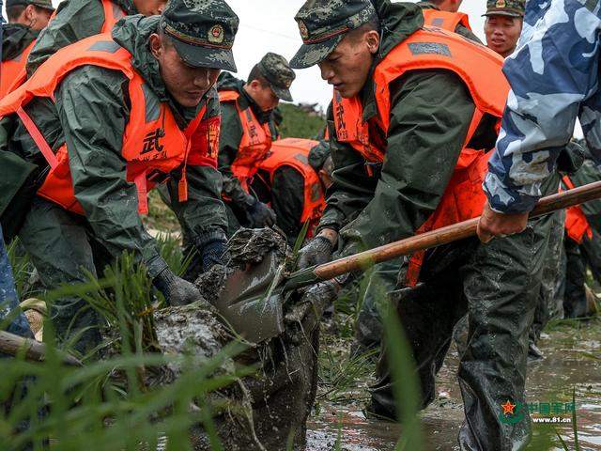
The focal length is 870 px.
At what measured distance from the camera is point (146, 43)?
3.94 meters

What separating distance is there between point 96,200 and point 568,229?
5.76 metres

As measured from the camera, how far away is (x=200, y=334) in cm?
325

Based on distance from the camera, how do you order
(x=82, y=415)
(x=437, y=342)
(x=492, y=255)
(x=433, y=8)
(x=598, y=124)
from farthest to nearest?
(x=433, y=8) → (x=437, y=342) → (x=492, y=255) → (x=598, y=124) → (x=82, y=415)

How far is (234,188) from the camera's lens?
6.70 meters

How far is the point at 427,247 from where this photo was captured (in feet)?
11.0

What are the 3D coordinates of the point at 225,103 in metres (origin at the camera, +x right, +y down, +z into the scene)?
(-0.60, -0.97, 7.01)

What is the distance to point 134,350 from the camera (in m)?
2.93

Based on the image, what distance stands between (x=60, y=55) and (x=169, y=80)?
20.4 inches

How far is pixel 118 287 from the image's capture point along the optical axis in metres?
1.94

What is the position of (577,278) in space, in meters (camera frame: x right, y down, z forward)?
(2.70, 0.52, 8.55)

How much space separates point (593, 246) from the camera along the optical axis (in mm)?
8547

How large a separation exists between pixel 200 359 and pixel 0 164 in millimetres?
1422

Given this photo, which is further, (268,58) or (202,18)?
(268,58)

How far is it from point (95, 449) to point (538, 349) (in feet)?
19.8

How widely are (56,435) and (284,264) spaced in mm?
2109

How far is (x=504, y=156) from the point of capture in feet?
9.39

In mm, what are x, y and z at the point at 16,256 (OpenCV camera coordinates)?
(-1745, 187, 5371)

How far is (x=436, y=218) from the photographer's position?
382 cm

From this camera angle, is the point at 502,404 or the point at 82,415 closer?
the point at 82,415

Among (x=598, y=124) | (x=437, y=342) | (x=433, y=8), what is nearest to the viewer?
(x=598, y=124)

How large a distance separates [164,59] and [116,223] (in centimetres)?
79

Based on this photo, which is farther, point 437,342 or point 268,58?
point 268,58
